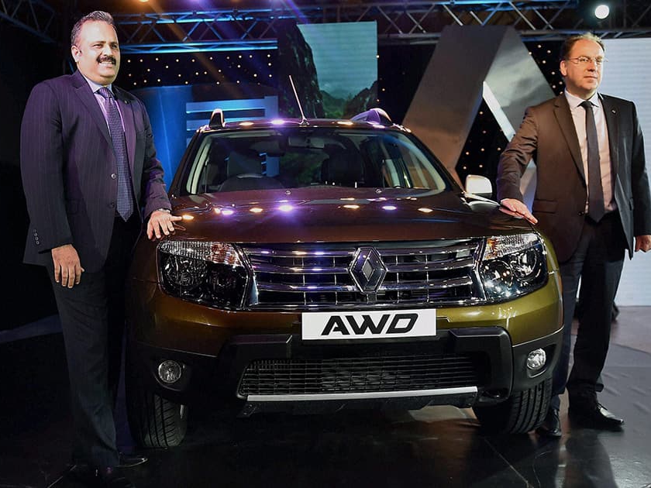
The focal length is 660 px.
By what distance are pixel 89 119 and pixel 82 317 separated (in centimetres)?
66

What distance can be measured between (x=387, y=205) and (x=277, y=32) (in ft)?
17.3

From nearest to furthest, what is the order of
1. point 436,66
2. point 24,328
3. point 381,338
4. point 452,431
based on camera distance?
point 381,338 < point 452,431 < point 24,328 < point 436,66

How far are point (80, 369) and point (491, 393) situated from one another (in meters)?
1.36

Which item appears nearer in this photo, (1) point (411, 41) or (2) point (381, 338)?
(2) point (381, 338)

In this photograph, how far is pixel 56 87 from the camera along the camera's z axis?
2.14 m

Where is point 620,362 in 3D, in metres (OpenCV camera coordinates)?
(1.79, 0.72, 4.03)

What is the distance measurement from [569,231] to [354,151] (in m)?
1.06

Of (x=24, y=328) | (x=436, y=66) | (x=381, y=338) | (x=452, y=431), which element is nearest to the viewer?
(x=381, y=338)

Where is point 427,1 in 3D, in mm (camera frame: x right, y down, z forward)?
(1089, -2595, 7089)

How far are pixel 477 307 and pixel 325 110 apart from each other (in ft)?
17.3

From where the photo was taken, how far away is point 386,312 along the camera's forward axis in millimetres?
1976

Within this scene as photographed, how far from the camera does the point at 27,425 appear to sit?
2888 millimetres

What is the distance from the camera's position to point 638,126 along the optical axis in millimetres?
2856

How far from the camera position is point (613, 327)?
5.35 meters

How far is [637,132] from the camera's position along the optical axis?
113 inches

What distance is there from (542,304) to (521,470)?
0.62m

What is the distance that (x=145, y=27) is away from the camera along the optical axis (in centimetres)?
764

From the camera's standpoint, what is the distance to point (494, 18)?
318 inches

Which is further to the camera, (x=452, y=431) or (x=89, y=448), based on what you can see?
(x=452, y=431)

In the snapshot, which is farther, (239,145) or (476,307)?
(239,145)

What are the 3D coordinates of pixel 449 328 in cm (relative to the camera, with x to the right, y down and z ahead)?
(37, 25, 200)

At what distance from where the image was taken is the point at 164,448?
251cm
